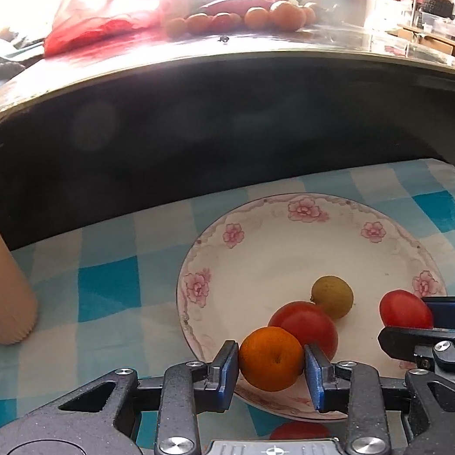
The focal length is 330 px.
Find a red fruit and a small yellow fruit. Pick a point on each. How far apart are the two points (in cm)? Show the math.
Red fruit: at (303, 319), depth ≈ 18.0 cm
Small yellow fruit: at (332, 293), depth ≈ 21.3 cm
Difference in the image plane ≈ 2.5 cm
Depth difference = 21.3 − 18.0 = 3.3 cm
Distance = √(difference in the image plane² + depth difference²) = √(2.5² + 3.3²) = 4.1 cm
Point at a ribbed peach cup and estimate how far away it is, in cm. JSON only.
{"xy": [0, 285], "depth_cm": 16.7}
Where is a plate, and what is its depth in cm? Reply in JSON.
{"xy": [262, 258], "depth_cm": 25.4}
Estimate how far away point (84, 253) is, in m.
0.263
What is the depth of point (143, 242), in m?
0.274
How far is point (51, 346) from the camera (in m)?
0.203
